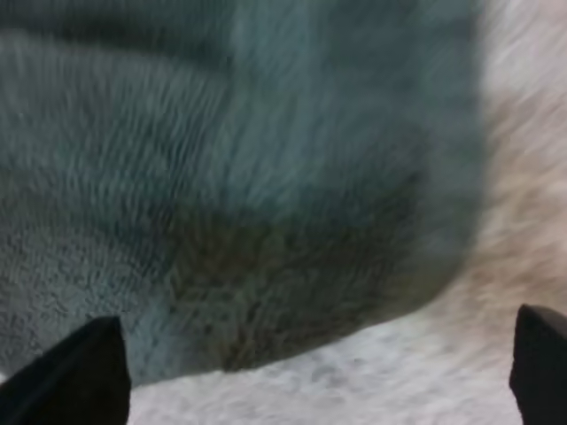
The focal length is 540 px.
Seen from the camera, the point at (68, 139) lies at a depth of 7.0 inches.
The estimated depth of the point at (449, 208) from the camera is 6.3 inches.
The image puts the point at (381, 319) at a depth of 6.7 inches.
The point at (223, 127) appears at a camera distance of 6.5 inches.
